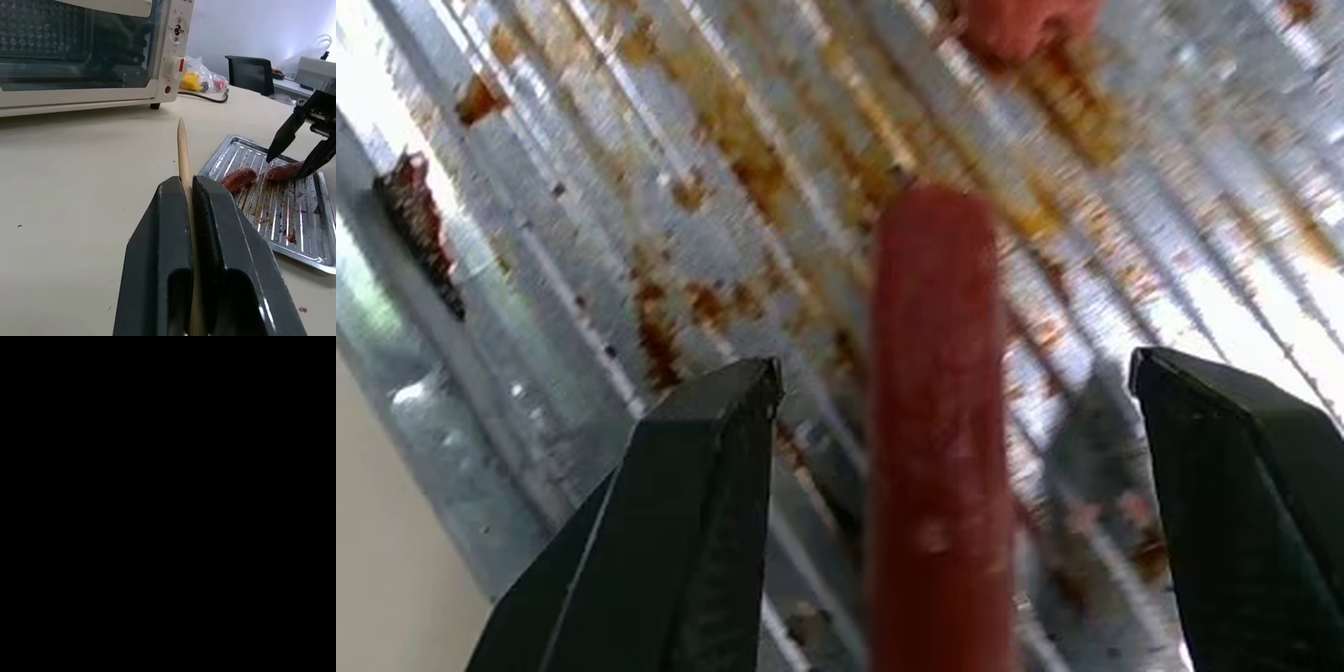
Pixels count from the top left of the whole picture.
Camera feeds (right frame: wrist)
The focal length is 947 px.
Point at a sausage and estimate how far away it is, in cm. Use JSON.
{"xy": [945, 426], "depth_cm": 10.5}
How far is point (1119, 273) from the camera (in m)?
0.12
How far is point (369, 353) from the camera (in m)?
0.12
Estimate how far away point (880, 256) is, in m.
0.11
